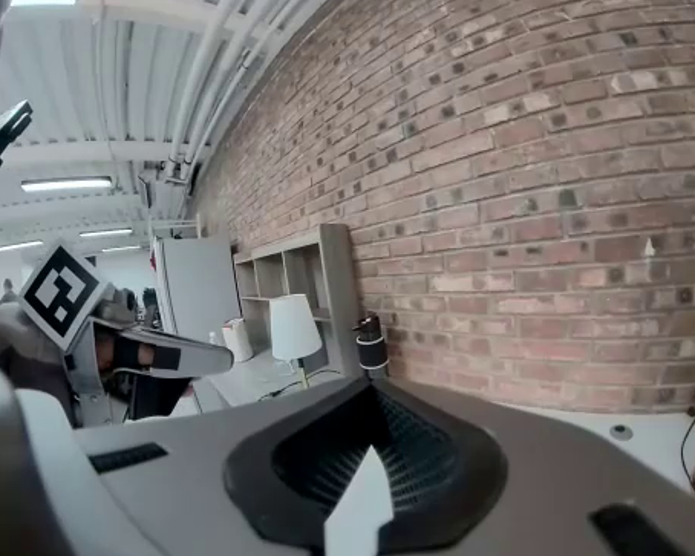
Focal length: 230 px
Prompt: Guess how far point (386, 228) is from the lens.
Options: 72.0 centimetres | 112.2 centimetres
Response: 72.0 centimetres

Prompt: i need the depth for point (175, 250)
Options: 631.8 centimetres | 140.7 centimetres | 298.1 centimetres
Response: 140.7 centimetres

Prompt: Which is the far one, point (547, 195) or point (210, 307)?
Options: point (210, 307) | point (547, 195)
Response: point (210, 307)

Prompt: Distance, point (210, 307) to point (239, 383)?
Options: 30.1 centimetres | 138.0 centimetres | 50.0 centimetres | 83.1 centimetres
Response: 83.1 centimetres

